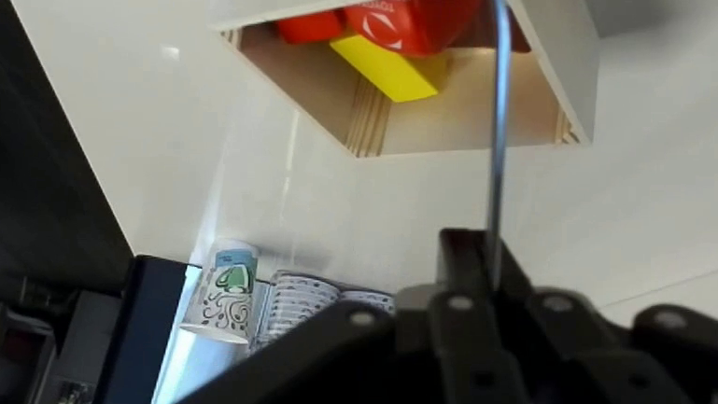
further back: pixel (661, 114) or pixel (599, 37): pixel (661, 114)
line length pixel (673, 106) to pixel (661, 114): 0.4 inches
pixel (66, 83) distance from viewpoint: 20.1 inches
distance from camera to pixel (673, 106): 15.7 inches
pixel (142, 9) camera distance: 15.7 inches
